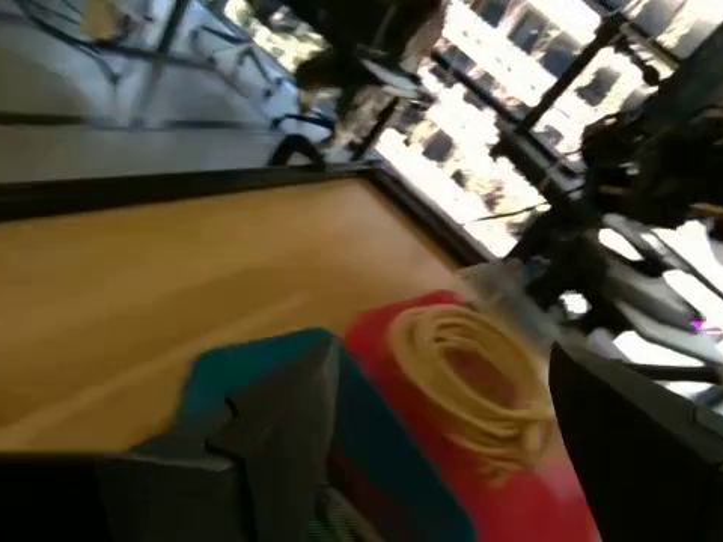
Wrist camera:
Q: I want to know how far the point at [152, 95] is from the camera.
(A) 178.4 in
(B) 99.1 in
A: B
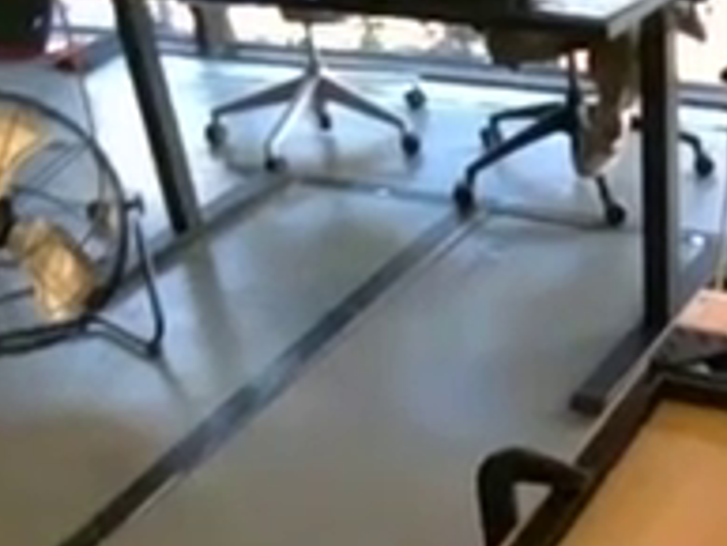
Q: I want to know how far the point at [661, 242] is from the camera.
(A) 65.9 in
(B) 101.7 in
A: B
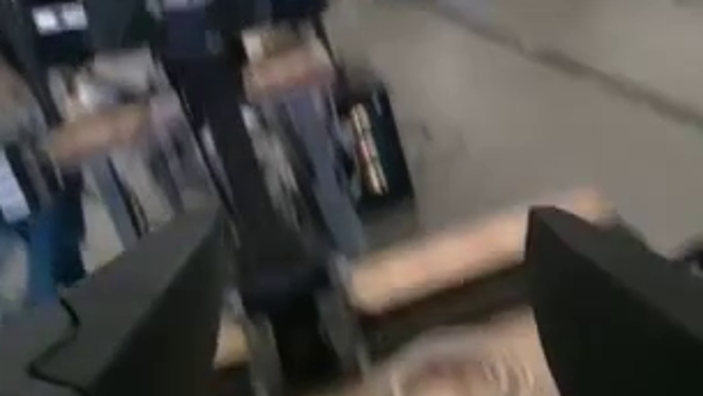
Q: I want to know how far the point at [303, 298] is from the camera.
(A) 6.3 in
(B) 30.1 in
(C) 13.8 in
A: B
